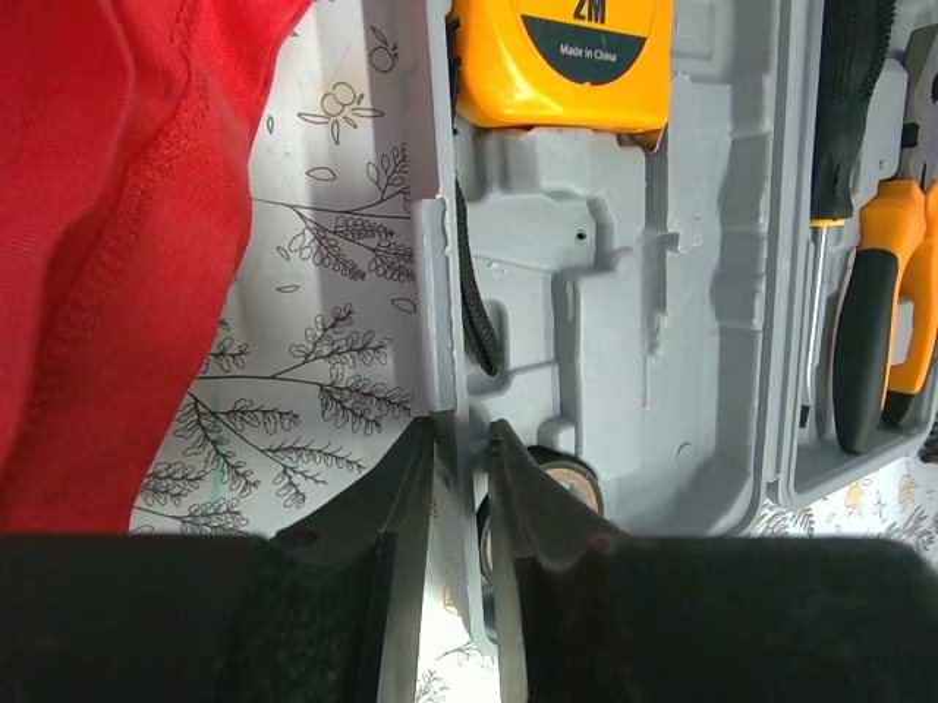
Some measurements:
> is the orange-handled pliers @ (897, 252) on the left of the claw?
nope
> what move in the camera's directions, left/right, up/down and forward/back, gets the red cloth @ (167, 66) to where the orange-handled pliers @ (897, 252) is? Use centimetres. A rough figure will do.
21 centimeters to the right, 1 centimeter down, 11 centimeters forward
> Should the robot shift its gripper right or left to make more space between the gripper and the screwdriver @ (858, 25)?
left
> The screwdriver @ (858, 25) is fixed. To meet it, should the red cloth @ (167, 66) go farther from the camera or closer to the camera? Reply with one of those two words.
farther
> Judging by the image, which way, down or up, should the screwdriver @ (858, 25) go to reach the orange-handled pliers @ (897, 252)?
down
